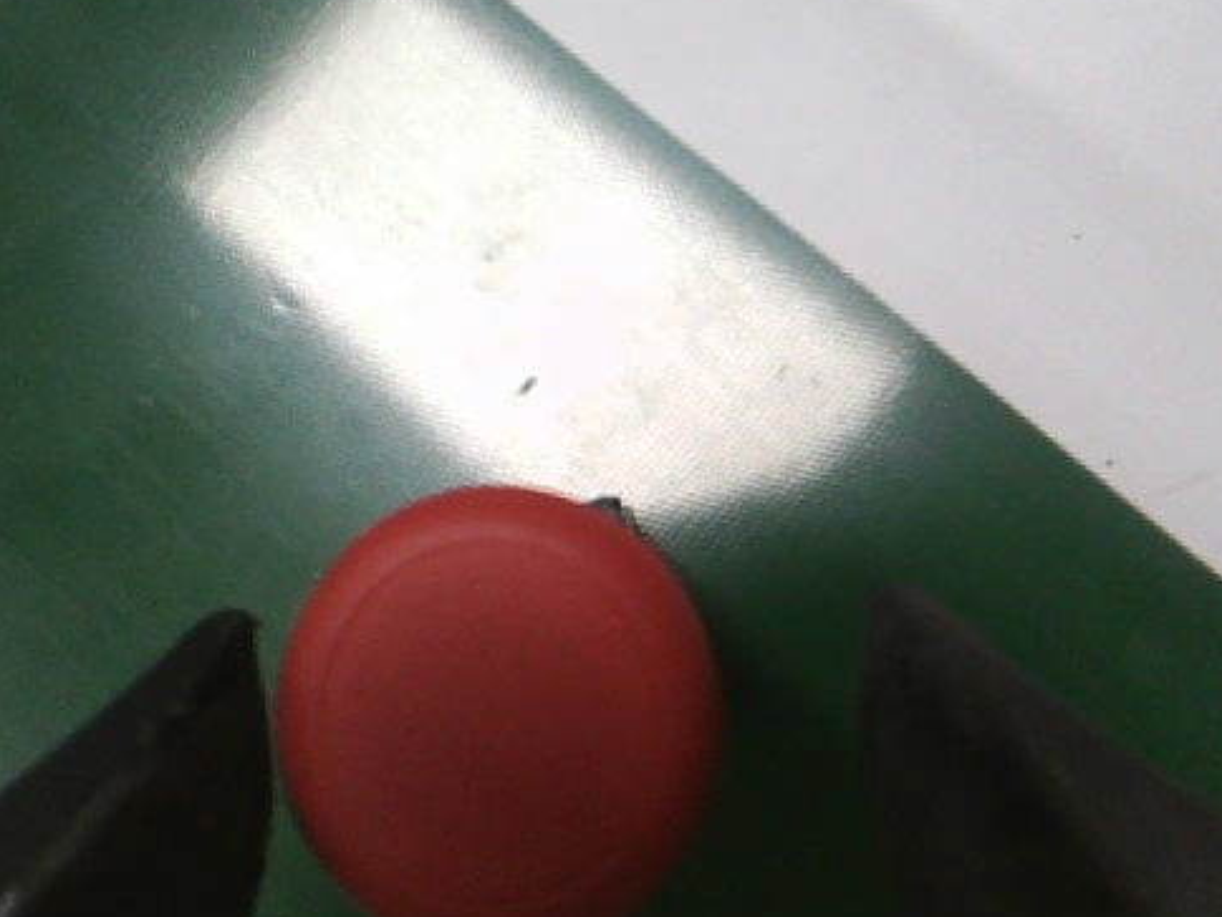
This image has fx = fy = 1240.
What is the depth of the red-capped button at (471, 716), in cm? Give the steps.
Real size ~ 3.8 cm
Opposite edges: (284, 679), (712, 765)
Size in the image = sqrt((712 - 284)**2 + (765 - 679)**2) = 437 px
Distance = focal length * real size / size in the image = 1240 * 3.8 / 437 = 10.8 cm
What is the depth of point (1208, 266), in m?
0.251
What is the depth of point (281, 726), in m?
0.111
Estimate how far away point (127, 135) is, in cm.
19.8
